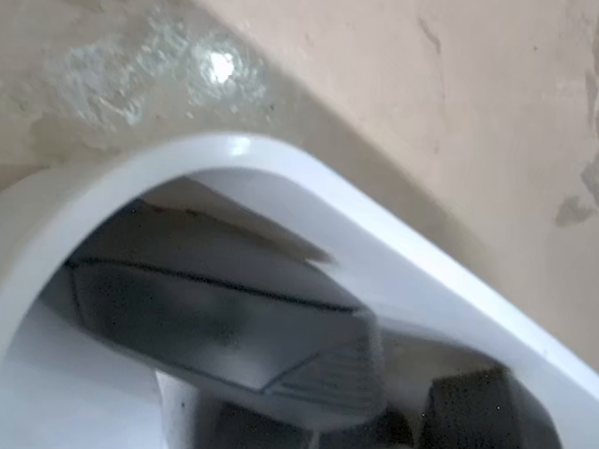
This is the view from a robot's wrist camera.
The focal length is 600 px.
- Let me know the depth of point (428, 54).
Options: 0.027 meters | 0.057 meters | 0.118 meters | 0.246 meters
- 0.246 meters
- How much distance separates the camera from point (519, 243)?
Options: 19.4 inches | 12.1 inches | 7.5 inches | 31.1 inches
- 12.1 inches
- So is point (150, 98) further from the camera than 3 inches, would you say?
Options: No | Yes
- Yes
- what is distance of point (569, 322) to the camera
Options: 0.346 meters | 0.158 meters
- 0.346 meters
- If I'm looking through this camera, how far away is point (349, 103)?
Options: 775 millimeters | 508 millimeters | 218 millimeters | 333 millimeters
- 218 millimeters
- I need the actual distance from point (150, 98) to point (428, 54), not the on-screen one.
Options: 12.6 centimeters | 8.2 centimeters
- 12.6 centimeters
